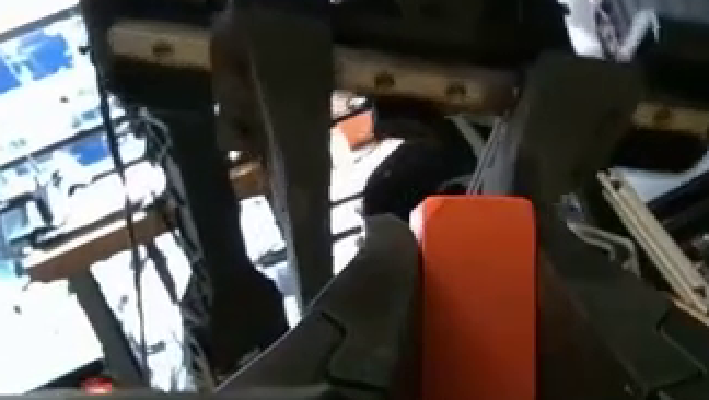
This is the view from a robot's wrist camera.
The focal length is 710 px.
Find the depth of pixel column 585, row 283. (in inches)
About 3.1 in.
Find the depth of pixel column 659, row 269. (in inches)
About 24.3 in.
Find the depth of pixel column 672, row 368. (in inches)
About 2.4 in.
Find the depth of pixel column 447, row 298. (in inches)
About 3.5 in.
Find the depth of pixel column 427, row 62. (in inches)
About 7.5 in.
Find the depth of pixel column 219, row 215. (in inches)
About 21.5 in.
